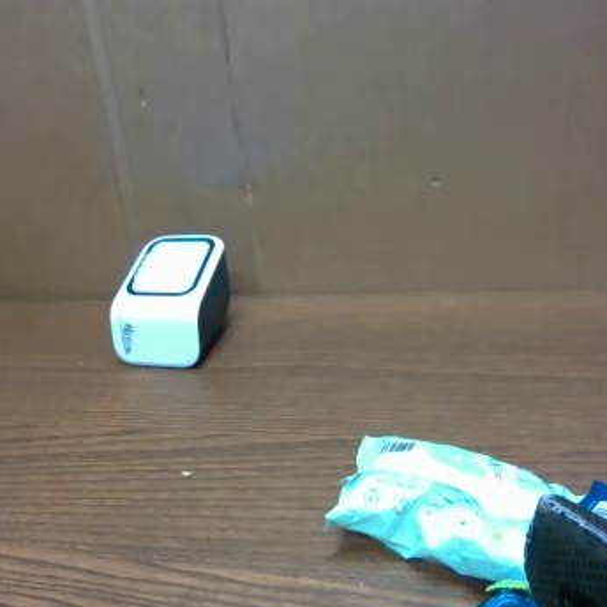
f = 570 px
(1) Tell me the sideways offset of the mint-green packet at (438, 503) relative to the end effector. [metres]
Solution: right 0.101
(2) if the hand moves 0.1m straight ahead, does it still fall short of the mint-green packet at (438, 503)
Yes or no?
Solution: Yes.
